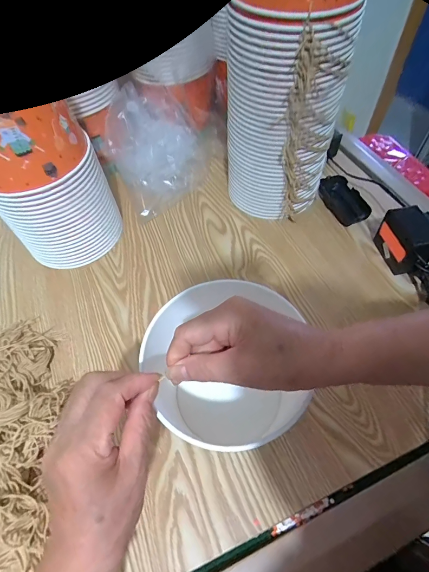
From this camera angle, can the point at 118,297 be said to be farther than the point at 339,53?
Yes

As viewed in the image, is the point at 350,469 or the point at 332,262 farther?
the point at 332,262

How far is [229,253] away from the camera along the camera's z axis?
54.1cm

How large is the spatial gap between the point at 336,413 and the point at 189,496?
19.8 cm

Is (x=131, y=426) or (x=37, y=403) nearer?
(x=131, y=426)

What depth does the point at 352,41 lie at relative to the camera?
0.376 metres

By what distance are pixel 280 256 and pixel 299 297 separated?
0.265 ft

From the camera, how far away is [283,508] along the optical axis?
1.131ft

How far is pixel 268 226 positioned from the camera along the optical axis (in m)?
0.574

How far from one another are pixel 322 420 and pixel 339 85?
431 mm

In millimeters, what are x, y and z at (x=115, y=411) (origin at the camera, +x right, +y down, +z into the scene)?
(-66, 84, 214)

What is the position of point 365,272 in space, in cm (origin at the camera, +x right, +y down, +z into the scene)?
(24.1, -2.1, 50.9)

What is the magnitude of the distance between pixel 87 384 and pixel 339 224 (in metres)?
0.497

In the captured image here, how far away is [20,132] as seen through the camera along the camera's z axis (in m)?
0.357

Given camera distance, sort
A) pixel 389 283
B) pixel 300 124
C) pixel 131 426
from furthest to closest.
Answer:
pixel 389 283 > pixel 300 124 > pixel 131 426

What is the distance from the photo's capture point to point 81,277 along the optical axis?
0.526 m

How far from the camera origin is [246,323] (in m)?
0.228

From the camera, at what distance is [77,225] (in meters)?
0.492

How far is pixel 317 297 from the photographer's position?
488mm

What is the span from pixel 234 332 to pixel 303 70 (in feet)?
1.072

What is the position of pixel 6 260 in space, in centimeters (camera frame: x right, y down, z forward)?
(-35.8, -4.3, 54.9)

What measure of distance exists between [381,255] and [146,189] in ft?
1.379

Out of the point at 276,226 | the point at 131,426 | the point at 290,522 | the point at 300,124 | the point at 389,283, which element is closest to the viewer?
the point at 131,426
